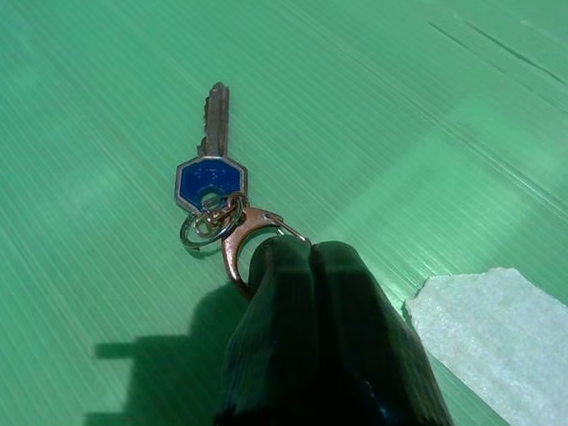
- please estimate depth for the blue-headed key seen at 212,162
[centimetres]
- About 13.2 centimetres.
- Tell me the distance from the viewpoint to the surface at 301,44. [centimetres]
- About 16.3 centimetres.
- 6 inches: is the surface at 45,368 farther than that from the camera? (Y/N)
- N.
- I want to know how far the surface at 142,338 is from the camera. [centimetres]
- About 11.5 centimetres.
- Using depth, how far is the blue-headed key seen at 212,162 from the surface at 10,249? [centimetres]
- About 7.4 centimetres.
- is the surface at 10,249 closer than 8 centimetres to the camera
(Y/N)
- N.
